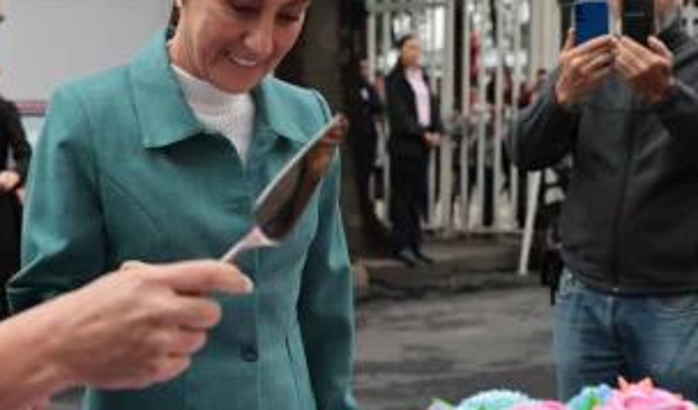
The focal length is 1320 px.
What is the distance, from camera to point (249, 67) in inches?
78.2

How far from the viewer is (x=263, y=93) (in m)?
2.12

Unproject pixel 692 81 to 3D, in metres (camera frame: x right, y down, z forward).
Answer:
(0.86, -0.31, 3.43)

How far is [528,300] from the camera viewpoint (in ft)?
29.5

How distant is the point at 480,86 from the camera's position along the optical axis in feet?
35.0

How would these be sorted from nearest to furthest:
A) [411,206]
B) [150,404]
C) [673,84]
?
1. [150,404]
2. [673,84]
3. [411,206]

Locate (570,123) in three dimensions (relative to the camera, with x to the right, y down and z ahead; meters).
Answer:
(0.56, -0.21, 3.43)

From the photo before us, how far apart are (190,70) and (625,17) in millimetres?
1541

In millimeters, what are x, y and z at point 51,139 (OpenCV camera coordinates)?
(-458, -102, 2022)

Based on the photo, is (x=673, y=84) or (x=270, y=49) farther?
(x=673, y=84)

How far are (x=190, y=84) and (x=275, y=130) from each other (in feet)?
0.49

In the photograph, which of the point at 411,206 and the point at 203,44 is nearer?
the point at 203,44

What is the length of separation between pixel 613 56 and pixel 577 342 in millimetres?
718

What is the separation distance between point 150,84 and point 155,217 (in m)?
0.21

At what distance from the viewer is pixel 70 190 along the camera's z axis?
2000 mm

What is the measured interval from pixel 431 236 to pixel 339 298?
9329mm

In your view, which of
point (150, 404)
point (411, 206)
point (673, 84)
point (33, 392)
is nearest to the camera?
point (33, 392)

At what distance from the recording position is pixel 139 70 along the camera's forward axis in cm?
204

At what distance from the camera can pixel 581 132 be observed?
3412mm

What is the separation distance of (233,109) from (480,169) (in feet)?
29.6

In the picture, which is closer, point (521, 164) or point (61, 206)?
point (61, 206)

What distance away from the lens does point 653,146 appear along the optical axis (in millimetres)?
3284

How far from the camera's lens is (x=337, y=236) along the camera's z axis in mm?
2226
